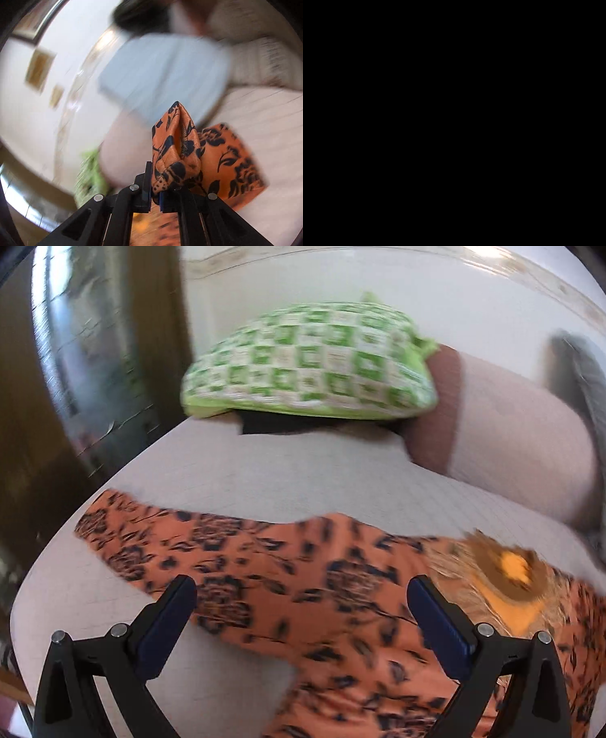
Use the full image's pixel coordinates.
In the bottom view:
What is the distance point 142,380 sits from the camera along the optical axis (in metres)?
0.66

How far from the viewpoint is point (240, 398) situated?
1.452 ft

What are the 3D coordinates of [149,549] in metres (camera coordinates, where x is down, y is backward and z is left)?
(0.072, -0.271, 0.197)

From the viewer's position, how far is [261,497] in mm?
341

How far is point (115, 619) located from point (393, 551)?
324 mm

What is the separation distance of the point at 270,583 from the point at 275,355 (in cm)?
35.5

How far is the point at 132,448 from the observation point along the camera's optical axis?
0.71 metres

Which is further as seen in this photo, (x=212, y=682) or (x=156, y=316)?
(x=156, y=316)

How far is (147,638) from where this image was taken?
0.06 meters

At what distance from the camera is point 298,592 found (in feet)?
0.76

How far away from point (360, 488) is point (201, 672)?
306 mm

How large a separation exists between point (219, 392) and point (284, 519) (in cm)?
31.4

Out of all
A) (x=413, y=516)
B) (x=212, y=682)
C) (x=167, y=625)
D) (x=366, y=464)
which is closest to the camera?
(x=167, y=625)

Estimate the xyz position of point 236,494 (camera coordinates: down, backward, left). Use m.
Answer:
(0.004, -0.348, 0.096)

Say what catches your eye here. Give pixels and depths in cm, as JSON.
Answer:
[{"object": "green checked pillow", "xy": [313, 360], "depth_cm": 35.3}, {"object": "pale quilted bed", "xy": [261, 470], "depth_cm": 38.8}]

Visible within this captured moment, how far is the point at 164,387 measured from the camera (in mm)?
750

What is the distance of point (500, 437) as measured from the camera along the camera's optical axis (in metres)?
0.35

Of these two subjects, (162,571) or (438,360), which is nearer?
(162,571)
